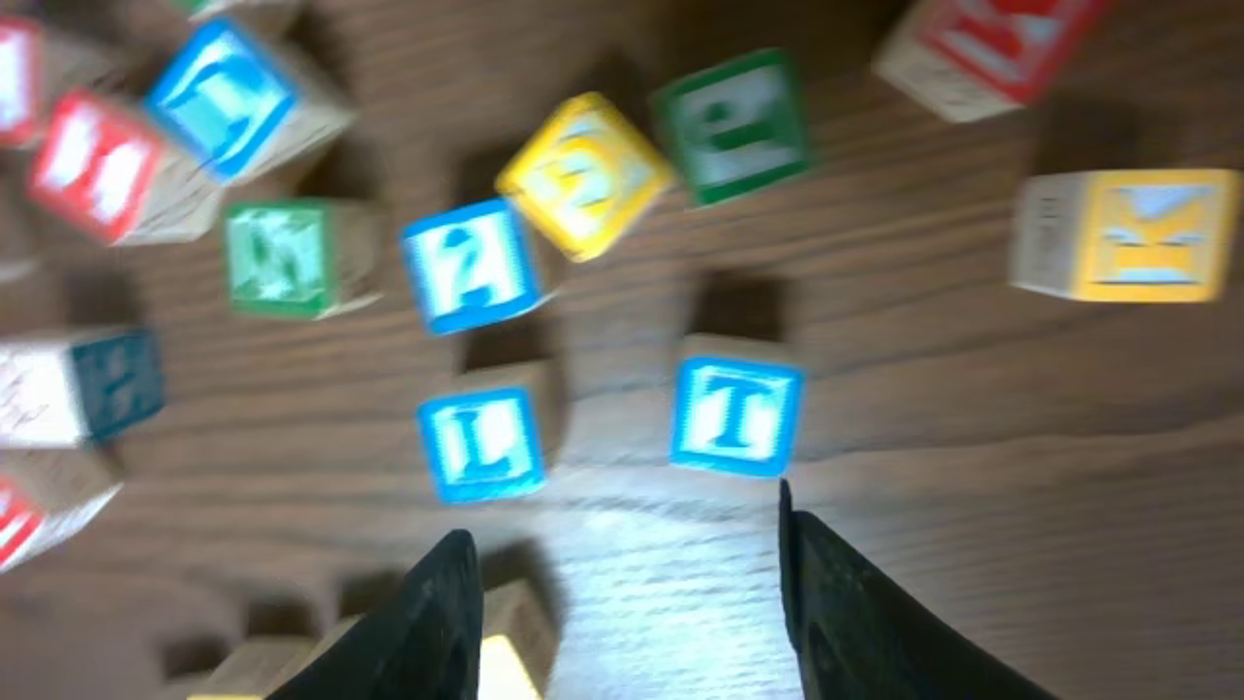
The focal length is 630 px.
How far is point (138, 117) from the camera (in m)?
0.170
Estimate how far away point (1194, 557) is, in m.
0.188
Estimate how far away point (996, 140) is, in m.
0.171
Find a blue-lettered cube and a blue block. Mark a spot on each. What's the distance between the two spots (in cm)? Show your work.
Blue-lettered cube: pixel (741, 382), depth: about 16.1 cm
Blue block: pixel (481, 436), depth: about 17.3 cm
Offset in the image plane: about 7.1 cm
Depth offset = 17.3 - 16.1 = 1.2 cm
Distance = sqrt(offset in the image plane^2 + depth offset^2) = sqrt(7.1^2 + 1.2^2) = 7.2 cm
